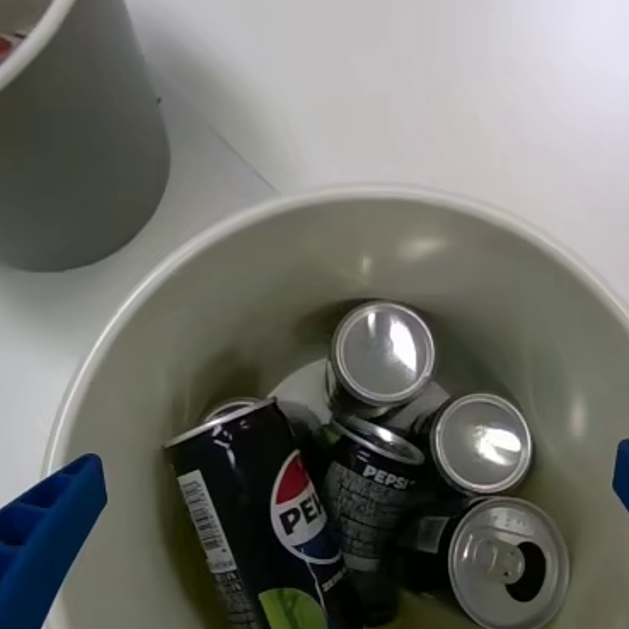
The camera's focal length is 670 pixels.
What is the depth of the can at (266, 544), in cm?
26.7
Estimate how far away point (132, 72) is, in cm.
35.3
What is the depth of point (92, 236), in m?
0.413
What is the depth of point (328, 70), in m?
0.497
